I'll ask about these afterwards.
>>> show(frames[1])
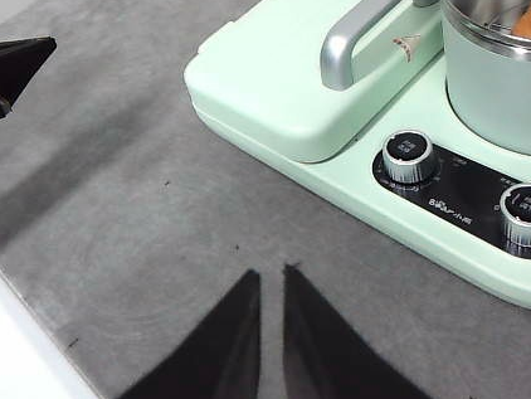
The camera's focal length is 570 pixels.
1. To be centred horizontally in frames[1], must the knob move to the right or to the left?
Left
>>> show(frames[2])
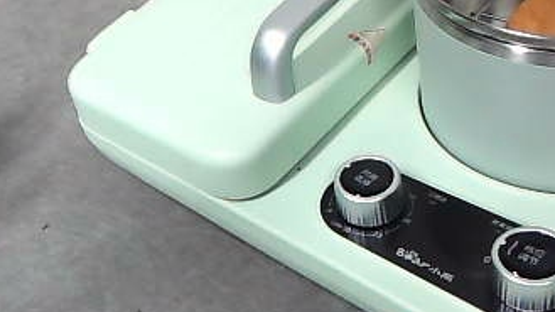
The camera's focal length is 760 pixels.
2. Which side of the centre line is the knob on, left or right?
Right
